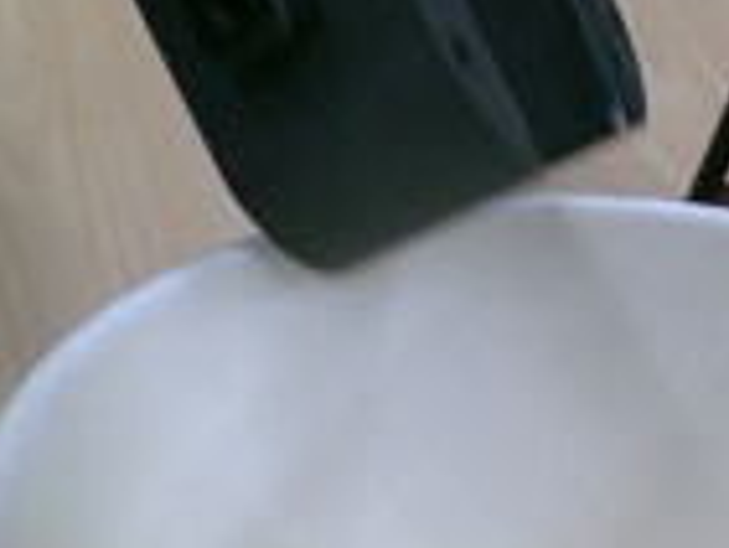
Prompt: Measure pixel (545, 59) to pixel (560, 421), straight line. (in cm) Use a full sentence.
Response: From pixel (545, 59) to pixel (560, 421) it is 4.5 centimetres.

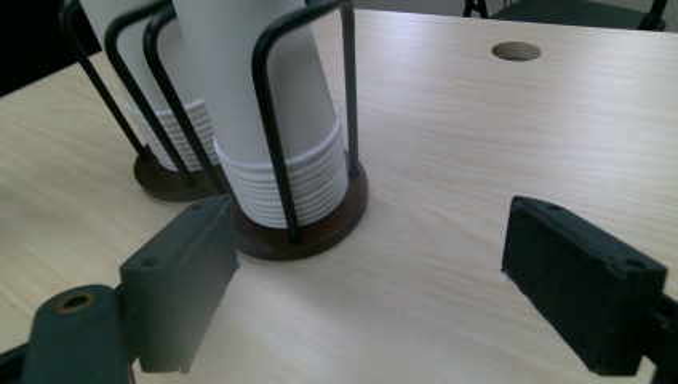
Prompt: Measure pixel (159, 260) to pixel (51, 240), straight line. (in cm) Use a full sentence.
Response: From pixel (159, 260) to pixel (51, 240) it is 25.1 centimetres.

